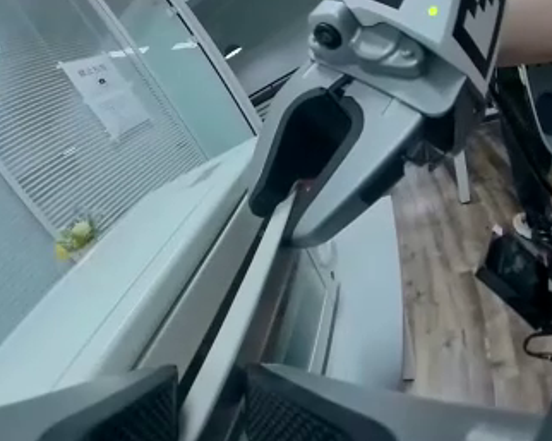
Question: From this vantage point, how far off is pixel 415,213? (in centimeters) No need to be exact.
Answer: It's 159 centimeters away.

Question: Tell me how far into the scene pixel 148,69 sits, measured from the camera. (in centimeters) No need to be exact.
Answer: About 133 centimeters.

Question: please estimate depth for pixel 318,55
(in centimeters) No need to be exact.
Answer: Close to 16 centimeters.

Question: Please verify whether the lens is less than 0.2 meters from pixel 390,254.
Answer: no

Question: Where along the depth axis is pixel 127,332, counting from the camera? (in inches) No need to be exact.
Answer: Around 4 inches.

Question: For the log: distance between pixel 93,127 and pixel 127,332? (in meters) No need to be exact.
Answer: Approximately 1.23 meters.

